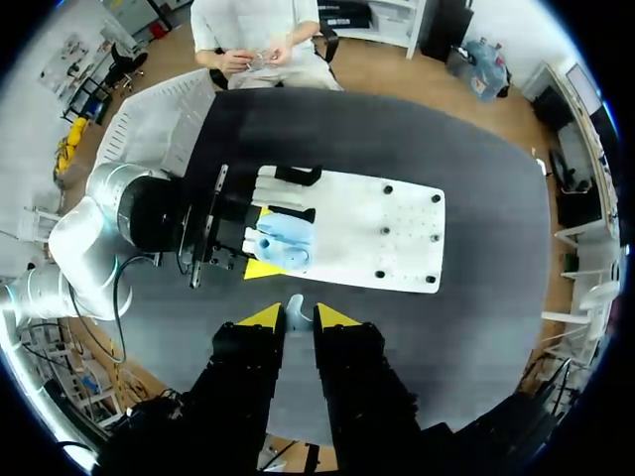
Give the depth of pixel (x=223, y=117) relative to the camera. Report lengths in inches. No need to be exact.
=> 14 in.
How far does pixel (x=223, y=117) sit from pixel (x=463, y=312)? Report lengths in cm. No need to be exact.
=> My estimate is 57 cm.
